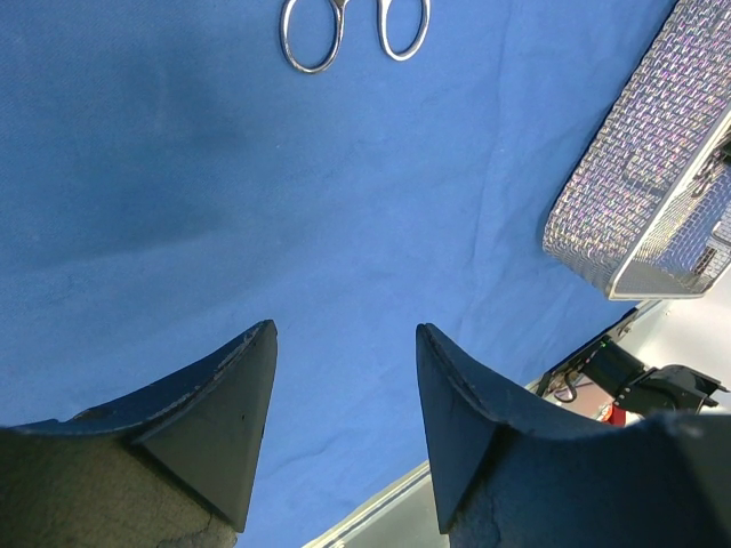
Prompt: For the log: distance between the spot at (x=417, y=80) and the spot at (x=198, y=164)?
Options: 1010 mm | 99 mm | 215 mm | 466 mm
Response: 99 mm

Prompt: Does the spot at (x=588, y=345) sit beyond the 400 mm mark from the camera?
Options: No | Yes
Response: Yes

Prompt: What's the z-distance of the spot at (x=435, y=459) from the camera?
Options: 184 mm | 44 mm | 71 mm | 114 mm
Response: 114 mm

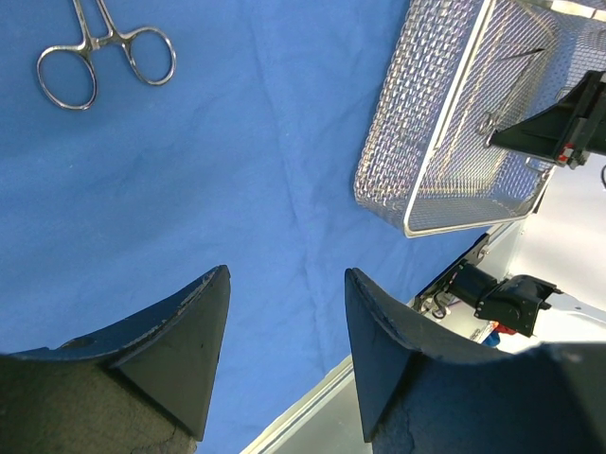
Prompt: For the log: distance between the spot at (x=434, y=79) and the spot at (x=20, y=350)?
Options: 194 mm | 316 mm
Response: 316 mm

Prompt: Does the spot at (x=434, y=79) sit beyond the 600 mm mark from the camera?
Options: No | Yes
Response: No

Prompt: What's the z-distance of the spot at (x=20, y=350) from the camera?
Options: 414 mm | 819 mm | 210 mm | 106 mm
Response: 210 mm

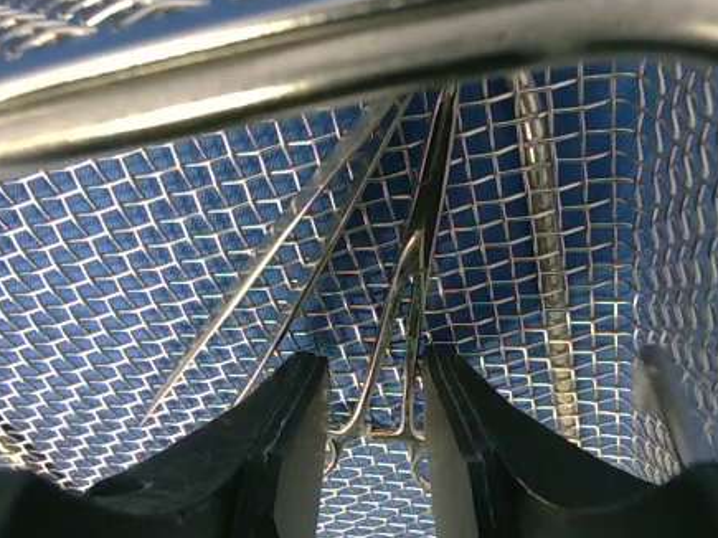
Prompt: For the log: distance between the spot at (x=296, y=302) and the spot at (x=497, y=502)?
Options: 85 mm | 165 mm
Response: 85 mm

Prompt: Does the spot at (x=114, y=461) sit beyond the 100 mm mark from the camera?
Options: Yes | No
Response: Yes

Prompt: What's the z-distance of the spot at (x=253, y=233) from the camera?
Options: 14 mm | 62 mm | 30 mm | 130 mm
Response: 130 mm

